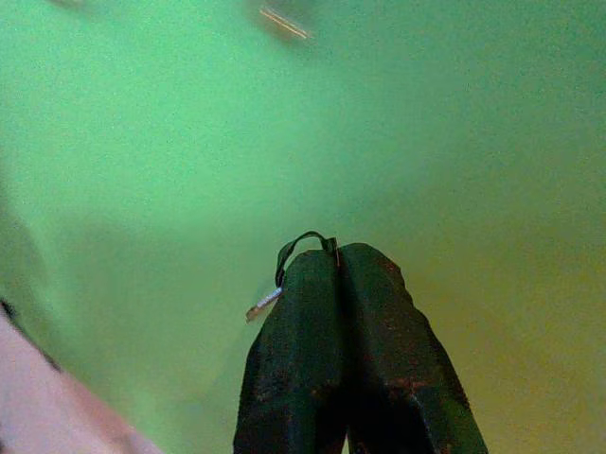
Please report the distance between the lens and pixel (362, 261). approx. 8.6 cm
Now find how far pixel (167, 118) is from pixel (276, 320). approx. 10.2 cm
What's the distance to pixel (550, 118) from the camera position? approx. 8.0 cm
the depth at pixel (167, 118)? approx. 14.1 cm
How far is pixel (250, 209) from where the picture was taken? approx. 13.4 cm
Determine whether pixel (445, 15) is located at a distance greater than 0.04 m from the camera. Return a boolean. true
